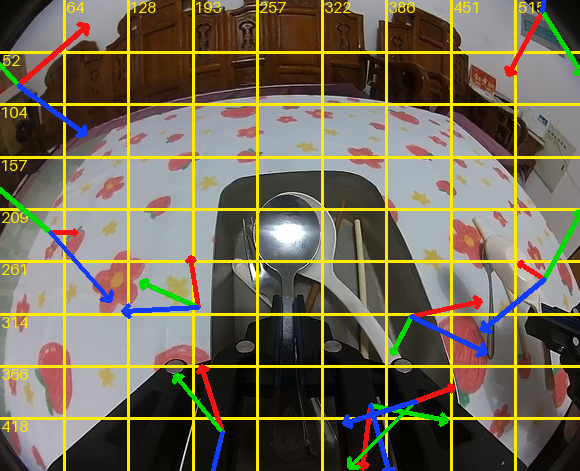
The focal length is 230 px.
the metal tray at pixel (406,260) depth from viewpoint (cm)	13.4
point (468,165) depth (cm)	33.3
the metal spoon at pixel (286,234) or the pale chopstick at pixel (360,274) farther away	pale chopstick
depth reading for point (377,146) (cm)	33.0
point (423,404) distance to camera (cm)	4.7
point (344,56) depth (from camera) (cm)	88.8
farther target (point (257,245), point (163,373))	point (257,245)
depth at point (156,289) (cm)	16.9
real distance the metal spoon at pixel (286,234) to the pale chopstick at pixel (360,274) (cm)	7.3
